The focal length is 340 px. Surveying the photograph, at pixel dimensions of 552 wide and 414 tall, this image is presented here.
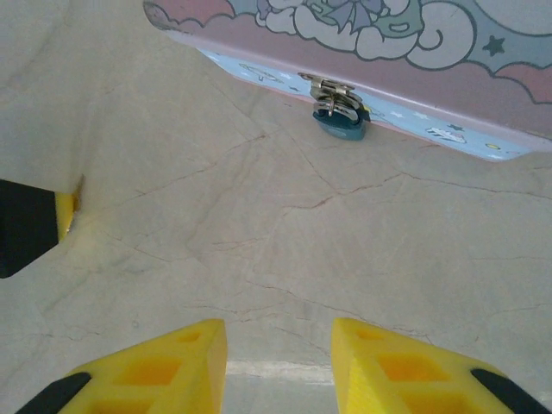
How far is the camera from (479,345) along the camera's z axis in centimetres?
17.0

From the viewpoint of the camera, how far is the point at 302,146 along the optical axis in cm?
19.8

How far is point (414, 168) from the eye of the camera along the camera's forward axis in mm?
178

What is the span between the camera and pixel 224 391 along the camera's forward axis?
0.220 meters

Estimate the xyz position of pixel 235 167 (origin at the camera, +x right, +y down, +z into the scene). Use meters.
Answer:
(-0.023, -0.025, 0.213)

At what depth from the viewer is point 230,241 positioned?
0.215 meters

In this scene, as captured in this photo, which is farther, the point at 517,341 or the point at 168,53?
the point at 168,53

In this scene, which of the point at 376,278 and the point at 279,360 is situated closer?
the point at 376,278

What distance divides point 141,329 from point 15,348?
137mm

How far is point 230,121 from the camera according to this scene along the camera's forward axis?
0.213 m

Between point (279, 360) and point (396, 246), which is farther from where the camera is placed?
point (279, 360)

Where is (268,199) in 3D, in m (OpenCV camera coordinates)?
(-0.002, -0.005, 0.206)

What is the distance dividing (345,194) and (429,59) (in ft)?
0.305

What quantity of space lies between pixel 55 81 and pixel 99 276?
0.156 metres

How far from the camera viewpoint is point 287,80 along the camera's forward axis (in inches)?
6.20

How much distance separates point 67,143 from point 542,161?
0.305m

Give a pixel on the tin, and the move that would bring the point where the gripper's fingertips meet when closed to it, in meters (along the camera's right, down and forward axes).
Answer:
(345, 35), offset (0.024, -0.094, 0.023)

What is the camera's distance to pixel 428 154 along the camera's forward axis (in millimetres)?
176
